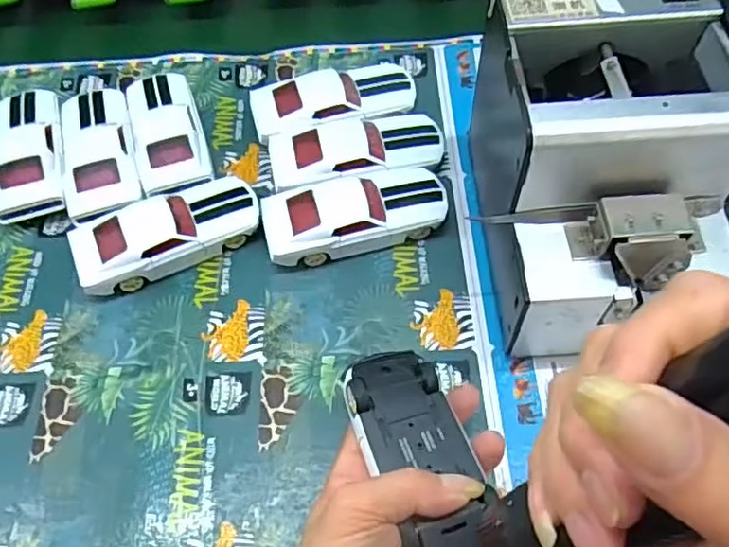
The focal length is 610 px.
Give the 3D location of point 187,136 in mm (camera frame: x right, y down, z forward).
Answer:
(-133, -103, 463)

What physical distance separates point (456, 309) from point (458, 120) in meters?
0.177

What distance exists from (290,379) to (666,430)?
0.300 meters

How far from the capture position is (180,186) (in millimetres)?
448

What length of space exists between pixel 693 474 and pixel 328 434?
0.911ft

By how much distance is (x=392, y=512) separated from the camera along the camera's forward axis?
0.918 feet

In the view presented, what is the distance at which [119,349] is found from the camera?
41.3 cm

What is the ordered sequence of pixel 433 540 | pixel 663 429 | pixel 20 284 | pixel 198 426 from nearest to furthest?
pixel 663 429 → pixel 433 540 → pixel 198 426 → pixel 20 284

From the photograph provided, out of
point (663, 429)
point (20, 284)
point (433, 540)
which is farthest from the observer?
point (20, 284)

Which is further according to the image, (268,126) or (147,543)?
(268,126)

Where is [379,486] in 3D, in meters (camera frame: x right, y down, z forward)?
(0.007, 0.098, 0.282)

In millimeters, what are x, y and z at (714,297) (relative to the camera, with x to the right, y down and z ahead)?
(86, 6, 152)

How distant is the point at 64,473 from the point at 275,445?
0.419 ft

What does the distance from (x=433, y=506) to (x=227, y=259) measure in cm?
23.8

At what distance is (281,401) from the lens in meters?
0.390

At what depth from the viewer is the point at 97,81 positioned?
1.793ft

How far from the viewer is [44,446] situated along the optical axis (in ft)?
1.255

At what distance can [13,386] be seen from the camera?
0.403 metres

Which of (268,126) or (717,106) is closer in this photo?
(717,106)

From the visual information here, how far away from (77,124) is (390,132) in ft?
0.807

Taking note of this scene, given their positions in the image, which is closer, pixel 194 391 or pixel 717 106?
pixel 717 106

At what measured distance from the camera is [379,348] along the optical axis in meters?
0.407

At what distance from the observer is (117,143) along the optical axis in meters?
0.468
